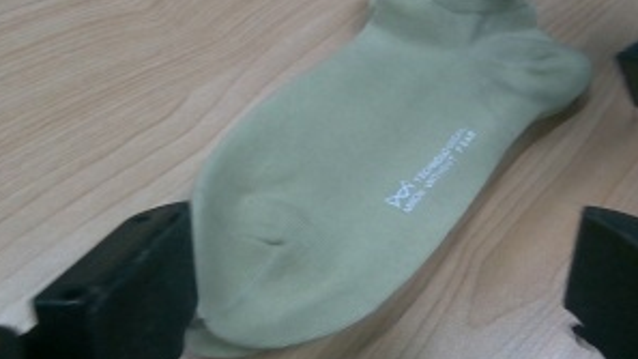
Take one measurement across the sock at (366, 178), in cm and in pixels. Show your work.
Actual size: about 8.3 cm
Edges: (276, 90), (435, 247)
Size in the image = sqrt((435 - 276)^2 + (247 - 90)^2) = 223 px
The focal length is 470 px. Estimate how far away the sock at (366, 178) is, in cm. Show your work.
Depth = focal length * actual size / size in the image = 470 * 8.3 / 223 = 17.5 cm
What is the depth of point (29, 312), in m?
0.133
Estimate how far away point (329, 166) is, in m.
0.170
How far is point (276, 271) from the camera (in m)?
0.148
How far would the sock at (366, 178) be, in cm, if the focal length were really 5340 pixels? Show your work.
Depth = focal length * actual size / size in the image = 5340 * 8.3 / 223 = 198.8 cm
